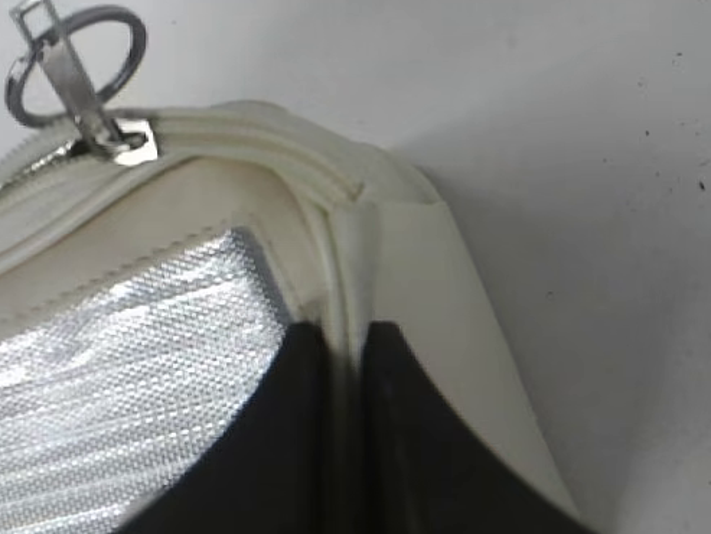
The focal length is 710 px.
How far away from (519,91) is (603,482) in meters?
0.14

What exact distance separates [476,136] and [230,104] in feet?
0.31

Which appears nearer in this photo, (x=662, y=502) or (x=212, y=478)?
(x=212, y=478)

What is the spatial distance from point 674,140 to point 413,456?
190 millimetres

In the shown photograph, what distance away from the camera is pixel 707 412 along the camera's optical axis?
0.23m

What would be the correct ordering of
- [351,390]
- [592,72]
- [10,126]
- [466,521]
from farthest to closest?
[10,126], [592,72], [351,390], [466,521]

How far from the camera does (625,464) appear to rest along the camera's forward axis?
0.24 metres

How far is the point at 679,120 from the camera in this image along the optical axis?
229mm

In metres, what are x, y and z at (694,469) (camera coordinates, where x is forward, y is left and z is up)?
(0.238, -0.111, -0.066)

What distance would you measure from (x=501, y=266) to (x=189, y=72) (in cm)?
13.9

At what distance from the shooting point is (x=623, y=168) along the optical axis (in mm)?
235

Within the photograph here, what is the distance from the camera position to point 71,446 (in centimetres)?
16.7

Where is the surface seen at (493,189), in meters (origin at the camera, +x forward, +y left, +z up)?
(0.246, -0.048, 0.027)

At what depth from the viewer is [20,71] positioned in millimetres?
279

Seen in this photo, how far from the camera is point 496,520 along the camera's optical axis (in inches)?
2.65

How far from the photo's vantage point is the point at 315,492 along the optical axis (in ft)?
0.30

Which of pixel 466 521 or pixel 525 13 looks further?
pixel 525 13

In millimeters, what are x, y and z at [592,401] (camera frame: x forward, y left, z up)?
(244, -80, -46)

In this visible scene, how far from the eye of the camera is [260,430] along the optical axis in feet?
0.28

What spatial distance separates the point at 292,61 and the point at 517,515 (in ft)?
0.72

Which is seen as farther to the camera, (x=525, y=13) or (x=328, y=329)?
(x=525, y=13)

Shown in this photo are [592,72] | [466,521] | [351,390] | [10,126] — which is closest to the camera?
[466,521]

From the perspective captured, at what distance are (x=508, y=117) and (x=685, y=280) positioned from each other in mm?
79
